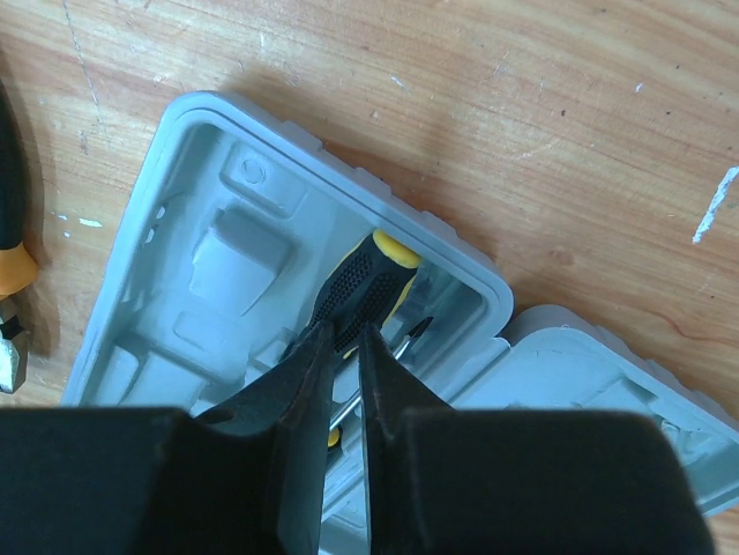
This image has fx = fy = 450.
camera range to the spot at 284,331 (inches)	7.1
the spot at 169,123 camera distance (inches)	4.9
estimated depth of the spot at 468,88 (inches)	5.2
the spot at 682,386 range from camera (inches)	6.7
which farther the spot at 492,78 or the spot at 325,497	spot at 325,497
